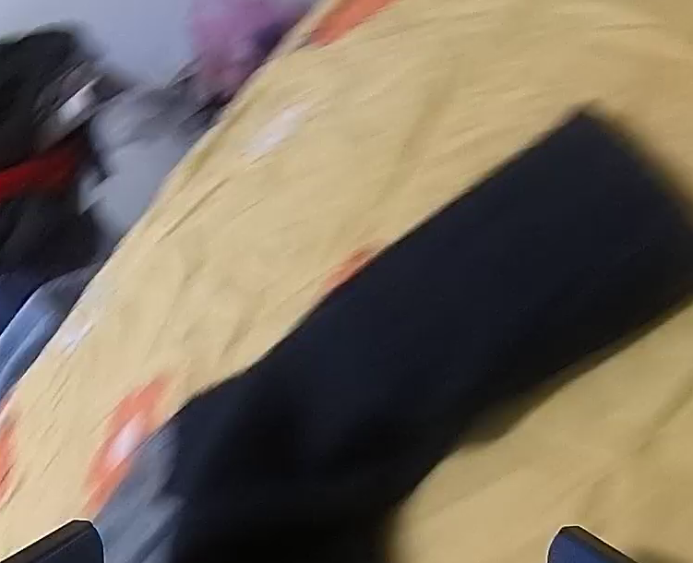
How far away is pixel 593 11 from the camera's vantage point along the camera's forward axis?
0.303m

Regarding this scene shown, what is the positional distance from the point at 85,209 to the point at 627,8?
183.7 centimetres

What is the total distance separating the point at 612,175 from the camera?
19.9cm

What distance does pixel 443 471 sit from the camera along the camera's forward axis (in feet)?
0.678

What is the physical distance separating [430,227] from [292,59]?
0.499 metres

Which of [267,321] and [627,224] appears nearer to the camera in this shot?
[627,224]

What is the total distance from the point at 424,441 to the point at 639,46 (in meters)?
0.187

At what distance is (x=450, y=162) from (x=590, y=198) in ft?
0.413

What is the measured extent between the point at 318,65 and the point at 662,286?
1.564ft

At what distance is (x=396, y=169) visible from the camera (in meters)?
0.357

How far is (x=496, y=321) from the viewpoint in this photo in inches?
7.76

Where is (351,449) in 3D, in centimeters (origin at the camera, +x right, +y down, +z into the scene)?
(0.2, 5.2, 21.1)

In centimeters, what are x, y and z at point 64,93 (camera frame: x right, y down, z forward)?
(-87.2, -60.8, 196.8)

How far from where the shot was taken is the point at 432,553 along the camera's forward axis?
0.618ft

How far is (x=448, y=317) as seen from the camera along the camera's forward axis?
0.208 m

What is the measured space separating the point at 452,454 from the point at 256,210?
1.020 feet

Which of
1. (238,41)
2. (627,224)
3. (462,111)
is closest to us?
(627,224)

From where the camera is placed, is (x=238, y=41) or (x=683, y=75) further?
(x=238, y=41)

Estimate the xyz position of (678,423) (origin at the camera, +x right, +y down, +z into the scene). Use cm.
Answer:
(8.4, 3.4, 15.6)

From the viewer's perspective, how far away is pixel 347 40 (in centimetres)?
57.5

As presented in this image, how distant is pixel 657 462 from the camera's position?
15.4 centimetres

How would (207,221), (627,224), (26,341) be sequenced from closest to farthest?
(627,224) → (207,221) → (26,341)

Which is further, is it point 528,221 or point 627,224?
point 528,221
